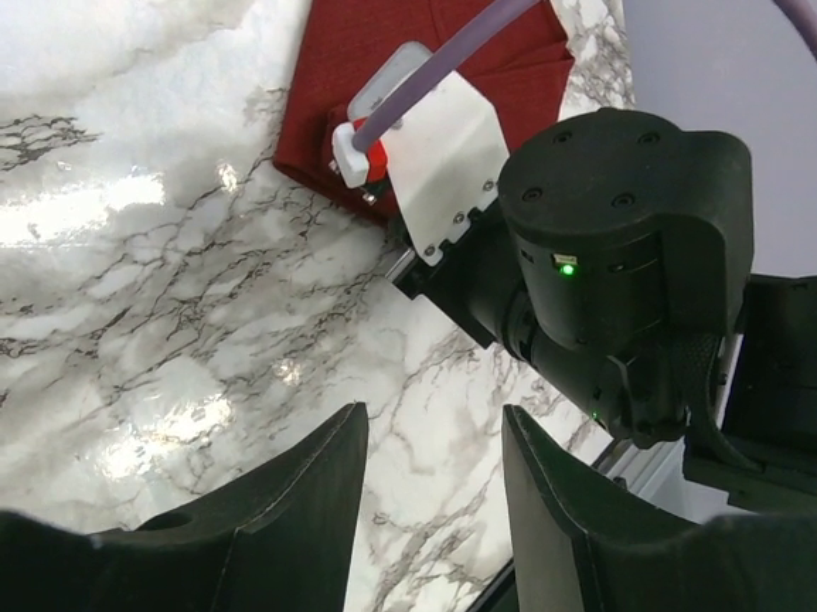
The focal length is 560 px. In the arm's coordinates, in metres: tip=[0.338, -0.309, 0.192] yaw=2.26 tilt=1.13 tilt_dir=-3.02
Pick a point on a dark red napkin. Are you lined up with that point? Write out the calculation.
Dark red napkin: at (520, 70)
Where the gripper would land, going straight down: (173, 385)
Gap right in the picture ≈ 0.264 m
Gap up in the picture ≈ 0.241 m
Picture right, in the arm's axes = (cos(yaw), sin(yaw)) = (cos(2.26), sin(2.26)) = (-0.636, 0.772)
Picture up, in the arm's axes = (-sin(yaw), cos(yaw)) = (-0.772, -0.636)
Move = gap right × picture right + gap up × picture up = 0.264 × (-0.636, 0.772) + 0.241 × (-0.772, -0.636) = (-0.354, 0.051) m
New position = tip + move = (0.338, -0.309) + (-0.354, 0.051) = (-0.016, -0.258) m
Length of the move = √((-0.354)² + 0.051²) = 0.358 m
Lined up (within 0.02 m)? 0.358 ≥ 0.02, so no
